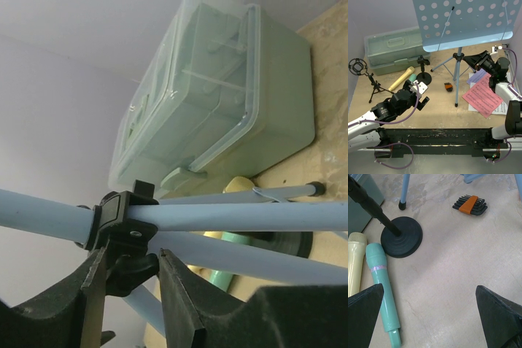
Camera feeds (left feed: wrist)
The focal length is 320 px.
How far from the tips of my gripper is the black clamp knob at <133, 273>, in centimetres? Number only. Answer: 1.2
